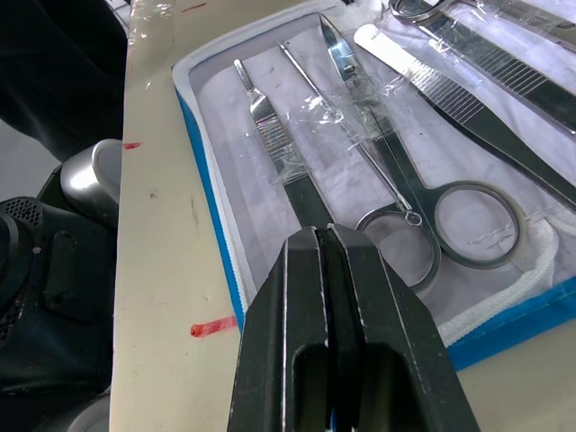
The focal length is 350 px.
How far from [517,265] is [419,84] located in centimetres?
7.2

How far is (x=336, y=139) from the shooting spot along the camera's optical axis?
12.9 cm

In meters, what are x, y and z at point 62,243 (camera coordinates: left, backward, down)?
(0.155, -0.243, 0.022)

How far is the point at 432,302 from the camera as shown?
95 mm

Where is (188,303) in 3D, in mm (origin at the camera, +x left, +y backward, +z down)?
(30, -109, 28)

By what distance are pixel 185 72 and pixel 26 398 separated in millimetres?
208

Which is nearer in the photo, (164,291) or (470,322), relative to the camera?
(470,322)

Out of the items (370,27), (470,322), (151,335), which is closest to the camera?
(470,322)

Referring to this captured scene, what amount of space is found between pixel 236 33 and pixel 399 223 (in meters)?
0.127

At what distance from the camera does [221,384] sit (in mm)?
94

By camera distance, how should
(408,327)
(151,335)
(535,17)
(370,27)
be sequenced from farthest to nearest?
(370,27) > (535,17) > (151,335) > (408,327)

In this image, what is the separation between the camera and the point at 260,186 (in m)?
0.125

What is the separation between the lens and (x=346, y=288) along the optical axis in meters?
0.071

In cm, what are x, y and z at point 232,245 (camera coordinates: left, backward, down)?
(1.8, -11.5, 1.1)

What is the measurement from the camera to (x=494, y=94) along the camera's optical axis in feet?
0.381

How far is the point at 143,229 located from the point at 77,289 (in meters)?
0.143

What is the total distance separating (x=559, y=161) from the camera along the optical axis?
98 mm

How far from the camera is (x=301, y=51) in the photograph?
0.158m

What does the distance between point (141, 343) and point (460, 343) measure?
8.8 cm

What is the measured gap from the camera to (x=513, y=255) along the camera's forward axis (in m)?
0.092

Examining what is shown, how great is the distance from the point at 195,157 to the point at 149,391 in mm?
84

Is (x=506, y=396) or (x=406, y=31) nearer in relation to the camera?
(x=506, y=396)
